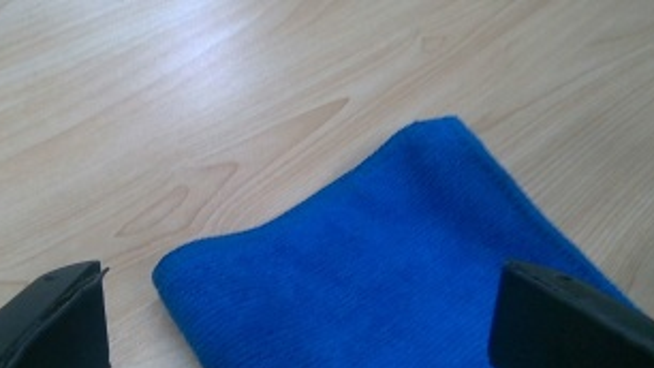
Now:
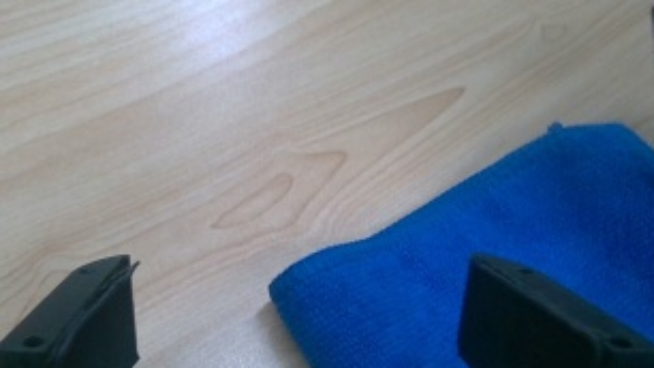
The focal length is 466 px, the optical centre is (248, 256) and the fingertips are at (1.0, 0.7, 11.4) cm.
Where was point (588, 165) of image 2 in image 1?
[430, 154]
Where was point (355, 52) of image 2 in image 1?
[252, 76]
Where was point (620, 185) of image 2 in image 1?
[455, 167]
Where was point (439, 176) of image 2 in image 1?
[319, 176]
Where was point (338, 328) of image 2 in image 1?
[199, 304]
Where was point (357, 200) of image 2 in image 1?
[245, 202]
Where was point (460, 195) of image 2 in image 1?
[333, 190]
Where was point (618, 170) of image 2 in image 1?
[452, 155]
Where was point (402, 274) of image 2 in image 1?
[274, 260]
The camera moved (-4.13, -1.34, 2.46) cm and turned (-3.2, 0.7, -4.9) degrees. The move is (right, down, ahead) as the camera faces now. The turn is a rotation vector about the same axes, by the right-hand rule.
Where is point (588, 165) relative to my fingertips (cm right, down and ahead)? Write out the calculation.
In image 1: (430, 154)
Lens distortion: small
Without the rotation = (430, 154) rotated by (3.2, -0.7, 4.9) degrees = (435, 143)
Disparity in x = 435 - 588 = -153 px
Pixels from centre = 435 - 248 = 187 px
Depth = (focal length * move right - pixels from centre * move ahead) / disparity = (466 * (-4.13) - 187 * 2.46) / (-153) = (-1924.58 - 460.02) / (-153) = -2384.6 / (-153) = 15.6 cm
Right of the camera = (x - centre x) * depth / focal length = (588 - 248) * 15.6 / 466 = 11.4 cm
Down from the camera = (y - centre y) * depth / focal length = (165 - 256) * 15.6 / 466 = -3.0 cm
Offset = (right, down, depth) - fingertips = (11.4, -3.0, 15.6) - (1.0, 0.7, 11.4) = (10.4, -3.7, 4.2) cm
Between the fingers? no
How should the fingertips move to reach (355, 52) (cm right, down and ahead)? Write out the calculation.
In image 1: (252, 76)
Lens distortion: small
Without the rotation = (252, 76) rotated by (3.2, -0.7, 4.9) degrees = (263, 46)
Disparity in x = 263 - 355 = -92 px
Pixels from centre = 263 - 248 = 15 px
Depth = (focal length * move right - pixels from centre * move ahead) / disparity = (466 * (-4.13) - 15 * 2.46) / (-92) = (-1924.58 - 36.9) / (-92) = -1961.48 / (-92) = 21.3 cm
Right of the camera = (x - centre x) * depth / focal length = (355 - 248) * 21.3 / 466 = 4.9 cm
Down from the camera = (y - centre y) * depth / focal length = (52 - 256) * 21.3 / 466 = -9.3 cm
Offset = (right, down, depth) - fingertips = (4.9, -9.3, 21.3) - (1.0, 0.7, 11.4) = (3.9, -10.0, 9.9) cm
Between the fingers? no
